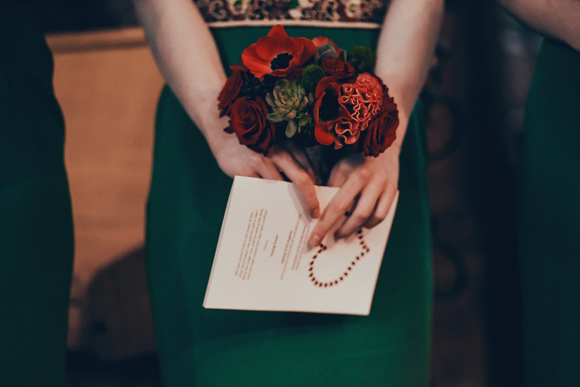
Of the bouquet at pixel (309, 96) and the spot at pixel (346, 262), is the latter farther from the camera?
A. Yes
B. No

A.

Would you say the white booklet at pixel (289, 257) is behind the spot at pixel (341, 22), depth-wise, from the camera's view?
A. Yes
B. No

B.

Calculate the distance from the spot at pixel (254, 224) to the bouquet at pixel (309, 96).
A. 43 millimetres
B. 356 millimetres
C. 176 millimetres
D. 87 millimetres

C.

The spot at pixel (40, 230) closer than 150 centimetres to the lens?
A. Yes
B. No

A.

